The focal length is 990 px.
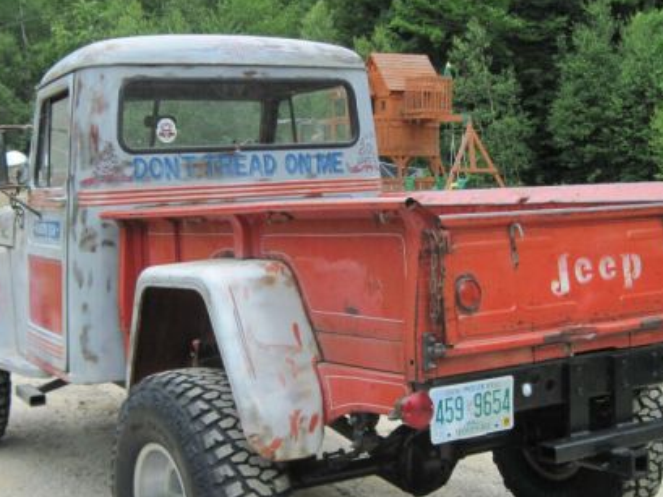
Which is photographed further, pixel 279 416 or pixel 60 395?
pixel 60 395

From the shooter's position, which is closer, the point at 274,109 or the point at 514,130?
the point at 274,109

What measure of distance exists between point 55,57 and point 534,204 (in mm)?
35408

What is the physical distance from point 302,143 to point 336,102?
0.30 metres

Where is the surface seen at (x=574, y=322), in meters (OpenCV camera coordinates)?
(0.81, 0.25, 3.31)

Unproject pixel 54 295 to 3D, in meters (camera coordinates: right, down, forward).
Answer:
(-1.34, 0.23, 4.78)

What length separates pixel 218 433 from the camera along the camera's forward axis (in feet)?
11.0

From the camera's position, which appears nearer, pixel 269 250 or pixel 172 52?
pixel 269 250

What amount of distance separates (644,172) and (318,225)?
2876 centimetres

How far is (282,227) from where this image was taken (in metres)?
3.48

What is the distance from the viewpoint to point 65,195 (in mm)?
4676

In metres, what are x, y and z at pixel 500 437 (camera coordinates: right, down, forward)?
(0.64, 0.72, 3.71)

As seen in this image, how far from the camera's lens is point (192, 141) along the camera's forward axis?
16.2 ft

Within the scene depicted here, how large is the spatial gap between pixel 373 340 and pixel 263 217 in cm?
69

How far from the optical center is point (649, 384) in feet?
11.6

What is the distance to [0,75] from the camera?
3740 cm

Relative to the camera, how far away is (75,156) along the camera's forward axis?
4609 mm

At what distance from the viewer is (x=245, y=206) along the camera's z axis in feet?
11.4

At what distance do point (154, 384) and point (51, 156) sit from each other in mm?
1900

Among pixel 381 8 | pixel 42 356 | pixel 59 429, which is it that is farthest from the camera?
pixel 381 8

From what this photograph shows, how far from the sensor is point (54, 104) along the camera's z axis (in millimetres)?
5089

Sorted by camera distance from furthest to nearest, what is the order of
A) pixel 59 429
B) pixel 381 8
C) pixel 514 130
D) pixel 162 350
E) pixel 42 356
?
pixel 381 8
pixel 514 130
pixel 59 429
pixel 42 356
pixel 162 350

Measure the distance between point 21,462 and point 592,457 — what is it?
3340mm
